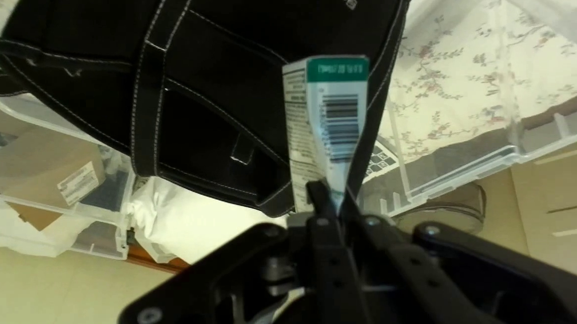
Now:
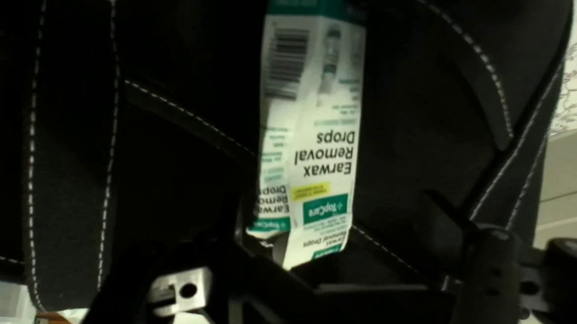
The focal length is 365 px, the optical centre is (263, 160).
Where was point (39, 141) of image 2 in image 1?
[136, 98]
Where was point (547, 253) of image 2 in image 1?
on the gripper
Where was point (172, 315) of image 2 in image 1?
on the gripper
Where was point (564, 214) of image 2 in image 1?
out of view
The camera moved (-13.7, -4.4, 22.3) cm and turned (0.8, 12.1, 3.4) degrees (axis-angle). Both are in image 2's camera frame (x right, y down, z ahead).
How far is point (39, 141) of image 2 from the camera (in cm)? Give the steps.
In image 1: (136, 98)
Lens distortion: small
Corrected for the turn = (136, 98) rotated by (-0.8, -12.1, -3.4) degrees = (38, 108)
Parallax in y = 108 − 141 = -33 px
Pixels from centre = 108 − 160 = -52 px
Depth = (focal length × move down − pixels from centre × move ahead) / parallax = (365 × (-4.4) − (-52) × 22.3) / (-33) = (-1606 − (-1159.6)) / (-33) = -446.4 / (-33) = 13.5 cm
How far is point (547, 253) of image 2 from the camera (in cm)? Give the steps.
In image 1: it moves with the camera, so can't triangulate
Estimated depth ≈ 11.4 cm
